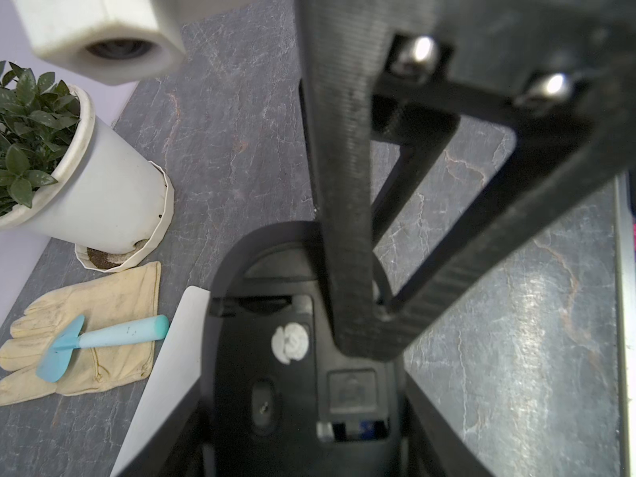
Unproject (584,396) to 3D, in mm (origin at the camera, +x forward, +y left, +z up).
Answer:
(213, -195, -109)

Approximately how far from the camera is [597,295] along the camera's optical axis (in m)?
0.232

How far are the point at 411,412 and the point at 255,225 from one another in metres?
0.282

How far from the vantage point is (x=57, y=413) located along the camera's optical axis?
0.303 metres

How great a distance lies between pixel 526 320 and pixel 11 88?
49.1 cm

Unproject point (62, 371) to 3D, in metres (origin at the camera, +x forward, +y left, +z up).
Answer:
(0.284, 0.290, -0.142)

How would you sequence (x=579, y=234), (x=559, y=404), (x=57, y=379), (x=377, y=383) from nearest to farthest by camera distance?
(x=377, y=383)
(x=559, y=404)
(x=579, y=234)
(x=57, y=379)

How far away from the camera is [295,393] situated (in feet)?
0.223

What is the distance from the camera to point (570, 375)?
0.219 m

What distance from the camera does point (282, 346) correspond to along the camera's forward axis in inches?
2.70

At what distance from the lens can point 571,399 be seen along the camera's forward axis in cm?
21.4

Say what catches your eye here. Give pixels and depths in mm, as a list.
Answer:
- wireless mouse (264, 371): 68 mm

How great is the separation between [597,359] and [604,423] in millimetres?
40

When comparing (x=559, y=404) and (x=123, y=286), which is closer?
(x=559, y=404)

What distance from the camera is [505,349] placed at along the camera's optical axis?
23.3 centimetres

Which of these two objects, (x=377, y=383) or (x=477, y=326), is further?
(x=477, y=326)

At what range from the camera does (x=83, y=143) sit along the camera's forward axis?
236mm

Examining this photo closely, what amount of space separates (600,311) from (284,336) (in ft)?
0.922
